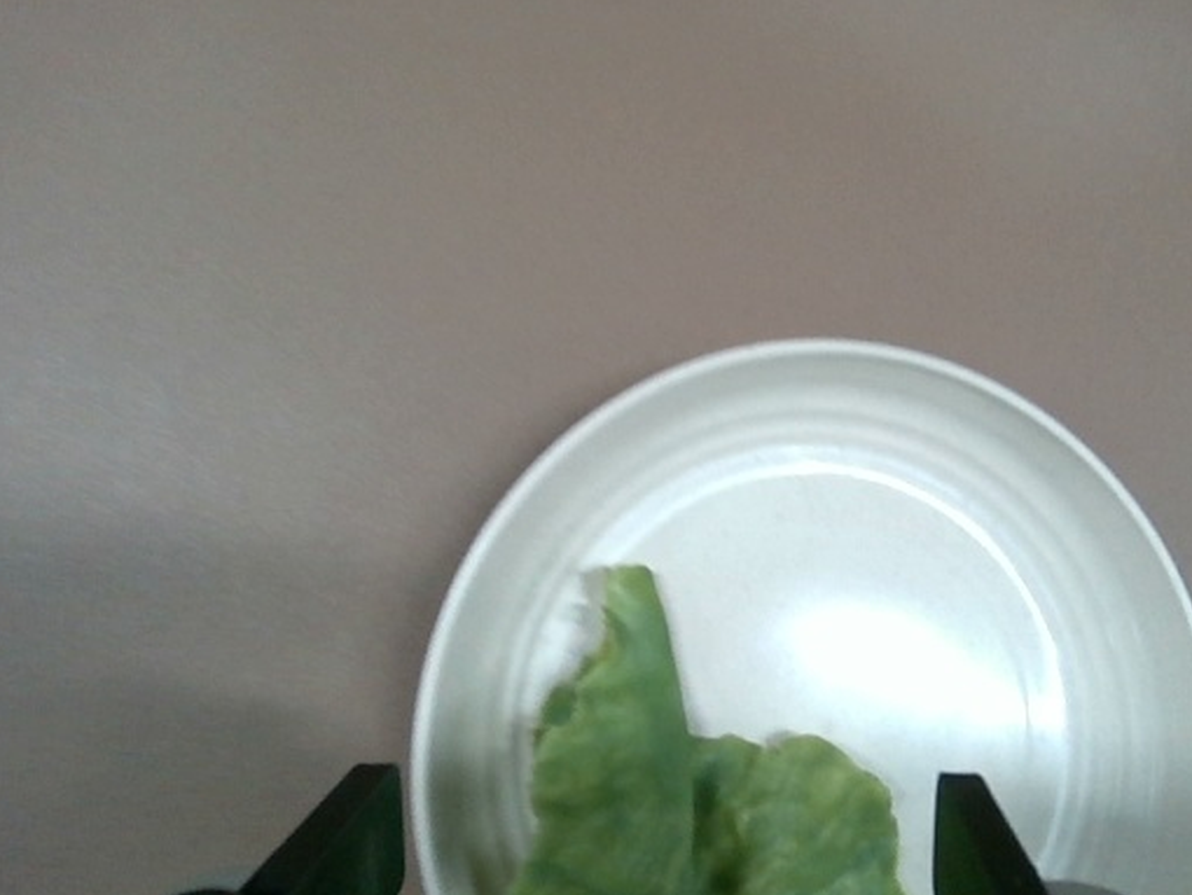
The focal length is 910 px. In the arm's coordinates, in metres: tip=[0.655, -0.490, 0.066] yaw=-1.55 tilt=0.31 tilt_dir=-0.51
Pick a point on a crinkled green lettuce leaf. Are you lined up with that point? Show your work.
Crinkled green lettuce leaf: pixel (700, 861)
Where the gripper would land: (650, 776)
Offset right in the picture ≈ 0.013 m
Offset up in the picture ≈ -0.021 m
Picture right, in the arm's axes = (cos(yaw), sin(yaw)) = (cos(-1.55), sin(-1.55)) = (0.021, -1.000)
Picture up, in the arm's axes = (-sin(yaw), cos(yaw)) = (1.000, 0.021)
Move = offset right × picture right + offset up × picture up = 0.013 × (0.021, -1.000) + (-0.021) × (1.000, 0.021) = (-0.021, -0.013) m
Goal = tip + move = (0.655, -0.490) + (-0.021, -0.013) = (0.634, -0.503) m
Length of the move = √((-0.021)² + (-0.013)²) = 0.025 m
Lined up (within 0.02 m)? 0.025 ≥ 0.02, so no
